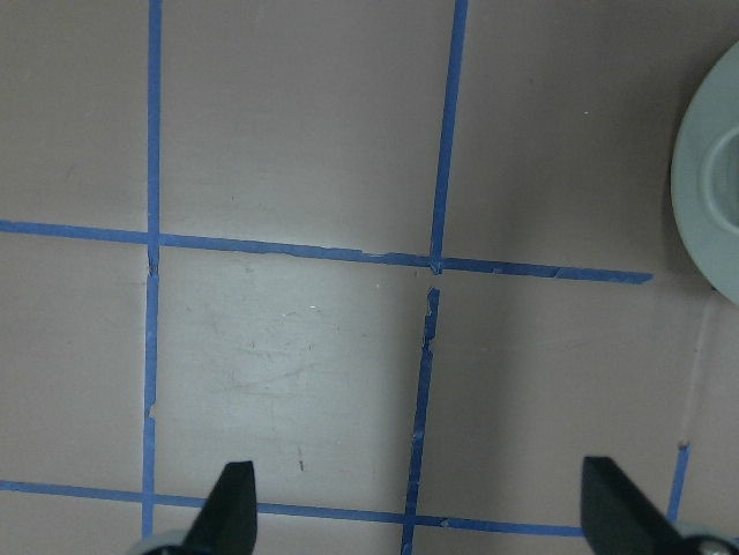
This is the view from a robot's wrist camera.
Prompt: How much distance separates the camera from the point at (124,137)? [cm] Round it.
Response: 44 cm

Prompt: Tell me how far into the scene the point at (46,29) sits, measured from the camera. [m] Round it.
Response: 0.43 m

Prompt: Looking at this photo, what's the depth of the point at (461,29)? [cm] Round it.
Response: 42 cm

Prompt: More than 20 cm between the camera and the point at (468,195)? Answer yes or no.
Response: yes

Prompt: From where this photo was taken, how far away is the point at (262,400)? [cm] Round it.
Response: 48 cm

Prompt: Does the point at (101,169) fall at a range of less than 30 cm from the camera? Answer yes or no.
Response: no

